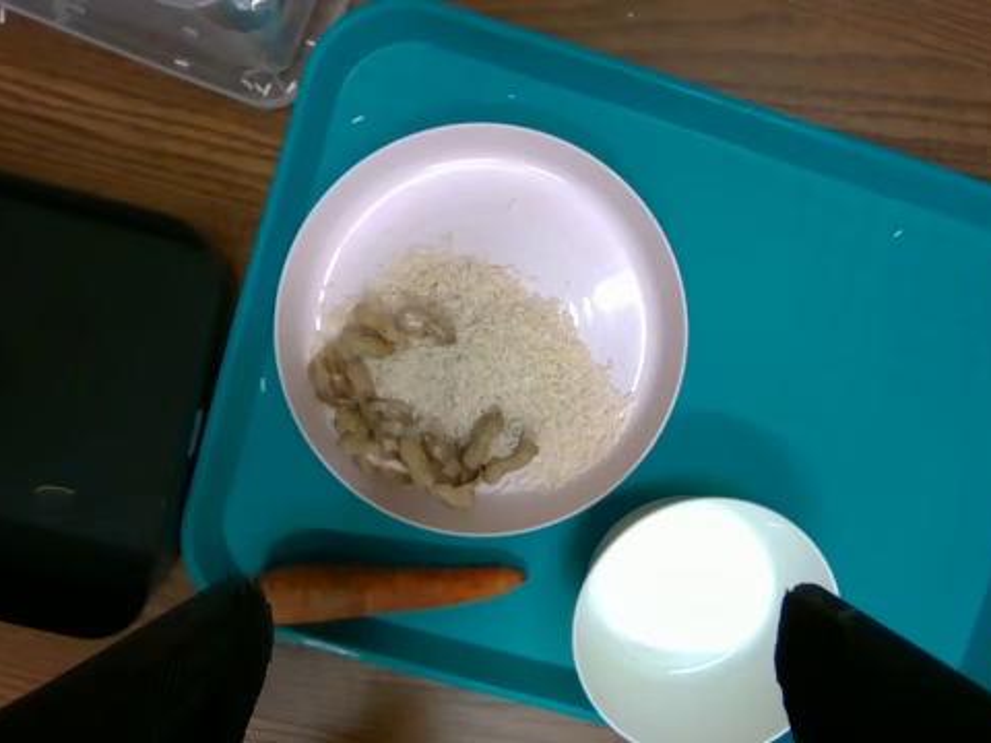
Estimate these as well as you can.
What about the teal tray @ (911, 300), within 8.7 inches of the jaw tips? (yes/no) No
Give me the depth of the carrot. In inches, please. 11.8 inches
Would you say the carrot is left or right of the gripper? Left
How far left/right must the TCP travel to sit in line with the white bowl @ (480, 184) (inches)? 0.8 inches left
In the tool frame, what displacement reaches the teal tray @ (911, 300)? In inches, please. 7.5 inches right, 1.6 inches down and 9.6 inches forward
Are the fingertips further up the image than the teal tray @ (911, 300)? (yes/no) No
